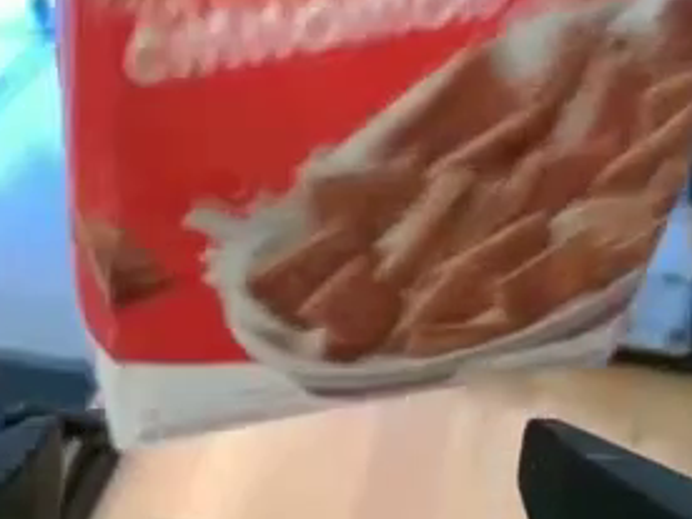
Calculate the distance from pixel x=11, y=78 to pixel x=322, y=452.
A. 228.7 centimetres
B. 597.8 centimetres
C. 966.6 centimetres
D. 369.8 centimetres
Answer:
A
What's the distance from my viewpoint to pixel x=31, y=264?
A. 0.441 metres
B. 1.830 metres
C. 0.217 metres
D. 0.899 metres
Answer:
B
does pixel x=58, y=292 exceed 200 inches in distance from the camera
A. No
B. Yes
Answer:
A
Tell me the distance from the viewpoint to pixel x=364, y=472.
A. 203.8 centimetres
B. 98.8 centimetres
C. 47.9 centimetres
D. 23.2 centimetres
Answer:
C
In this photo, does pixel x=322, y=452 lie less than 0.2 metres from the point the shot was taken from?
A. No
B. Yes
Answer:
A
